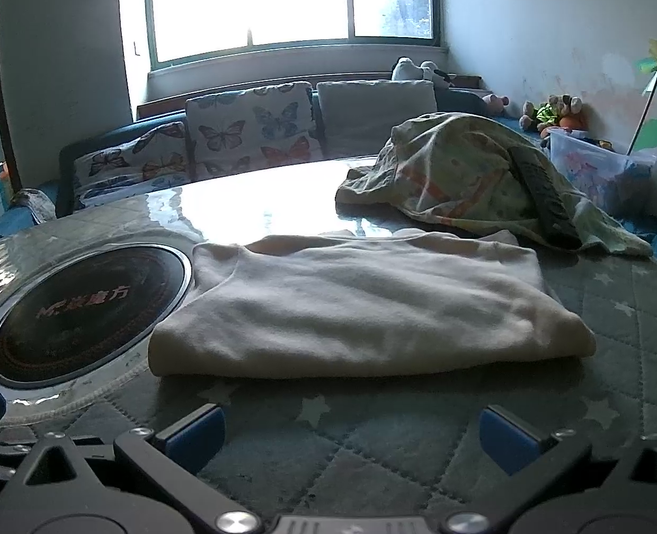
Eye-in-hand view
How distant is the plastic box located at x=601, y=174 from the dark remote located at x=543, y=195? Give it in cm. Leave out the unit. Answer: 117.6
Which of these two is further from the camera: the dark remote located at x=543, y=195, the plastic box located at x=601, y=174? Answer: plastic box
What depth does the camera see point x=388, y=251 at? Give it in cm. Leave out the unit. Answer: 31.0
